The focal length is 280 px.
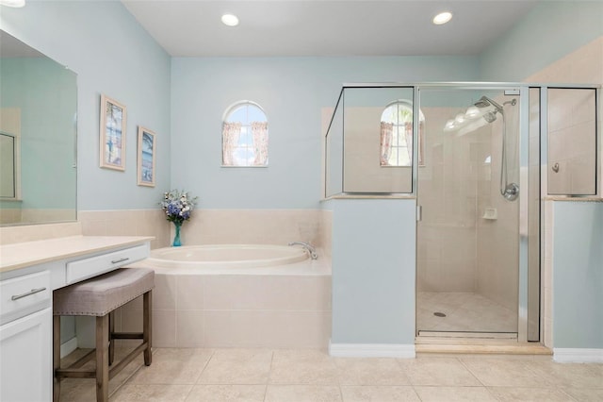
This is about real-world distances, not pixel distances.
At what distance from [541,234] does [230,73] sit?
3.31 meters

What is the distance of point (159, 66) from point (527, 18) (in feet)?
11.8

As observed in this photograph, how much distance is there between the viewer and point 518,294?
1941mm

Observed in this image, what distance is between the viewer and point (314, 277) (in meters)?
1.96

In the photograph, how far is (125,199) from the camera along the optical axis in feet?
8.14

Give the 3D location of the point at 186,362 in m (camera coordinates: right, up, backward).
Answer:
(-0.72, -1.01, -1.77)

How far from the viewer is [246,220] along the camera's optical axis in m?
3.31

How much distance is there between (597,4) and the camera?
1.90m

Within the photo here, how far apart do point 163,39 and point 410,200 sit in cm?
294

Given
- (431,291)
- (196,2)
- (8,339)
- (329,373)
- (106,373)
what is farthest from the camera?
(196,2)

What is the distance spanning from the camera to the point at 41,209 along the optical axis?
1.67 m

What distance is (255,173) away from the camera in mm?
3330

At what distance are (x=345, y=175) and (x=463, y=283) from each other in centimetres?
121

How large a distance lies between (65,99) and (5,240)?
94 cm

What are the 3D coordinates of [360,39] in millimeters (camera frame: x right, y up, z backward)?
(615, 1687, -2949)

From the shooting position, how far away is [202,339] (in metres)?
1.95

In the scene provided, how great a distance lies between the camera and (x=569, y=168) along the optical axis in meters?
1.91

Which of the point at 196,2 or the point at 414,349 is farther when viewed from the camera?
the point at 196,2

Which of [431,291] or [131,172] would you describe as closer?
[431,291]

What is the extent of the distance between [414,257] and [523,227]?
803mm

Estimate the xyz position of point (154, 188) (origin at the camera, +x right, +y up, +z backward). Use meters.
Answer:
(-1.55, 0.13, -2.96)

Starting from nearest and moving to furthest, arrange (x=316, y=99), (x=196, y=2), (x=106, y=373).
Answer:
(x=106, y=373)
(x=196, y=2)
(x=316, y=99)
